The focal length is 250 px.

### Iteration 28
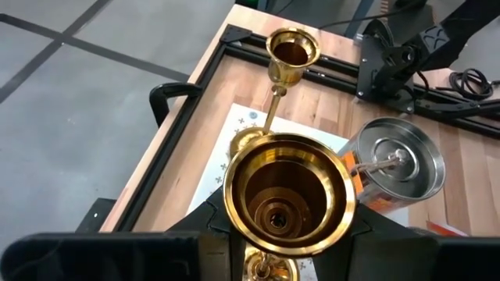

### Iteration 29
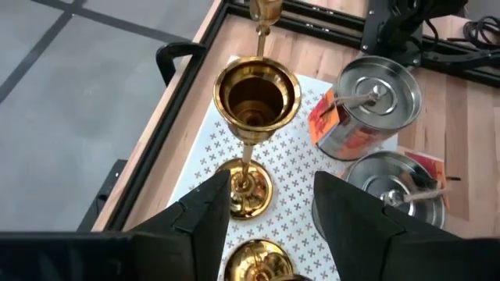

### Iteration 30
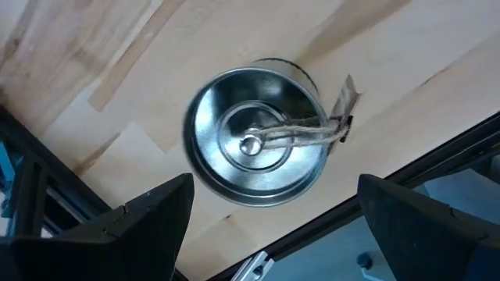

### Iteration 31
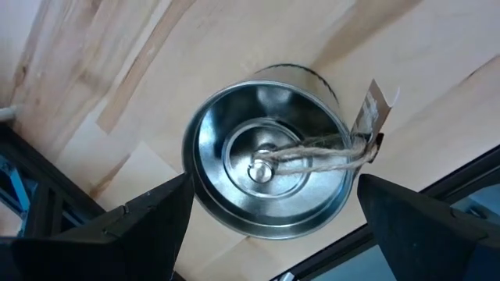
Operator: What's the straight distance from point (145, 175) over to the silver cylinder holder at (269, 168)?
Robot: 0.182 meters
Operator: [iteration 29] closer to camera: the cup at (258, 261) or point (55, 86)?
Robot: the cup at (258, 261)
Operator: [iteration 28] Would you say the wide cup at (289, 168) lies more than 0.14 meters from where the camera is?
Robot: no
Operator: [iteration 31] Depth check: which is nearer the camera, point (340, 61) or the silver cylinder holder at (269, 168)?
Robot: the silver cylinder holder at (269, 168)
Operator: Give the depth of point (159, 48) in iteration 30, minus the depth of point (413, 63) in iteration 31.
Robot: 0.052 meters
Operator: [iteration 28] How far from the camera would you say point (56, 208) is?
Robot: 1.148 meters
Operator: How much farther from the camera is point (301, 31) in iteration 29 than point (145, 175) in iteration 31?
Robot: 0.315 meters
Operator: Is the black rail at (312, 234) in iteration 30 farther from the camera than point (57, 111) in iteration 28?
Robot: no
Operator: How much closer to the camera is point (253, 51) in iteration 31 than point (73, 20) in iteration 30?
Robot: 0.036 meters
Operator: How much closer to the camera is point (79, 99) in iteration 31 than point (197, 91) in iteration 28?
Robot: 0.259 meters
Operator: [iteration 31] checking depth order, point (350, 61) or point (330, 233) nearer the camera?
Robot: point (350, 61)
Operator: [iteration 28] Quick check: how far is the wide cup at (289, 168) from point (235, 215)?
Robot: 0.028 meters
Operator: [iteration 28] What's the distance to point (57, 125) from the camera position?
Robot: 1.348 meters
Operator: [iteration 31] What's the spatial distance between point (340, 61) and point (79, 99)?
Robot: 0.229 meters
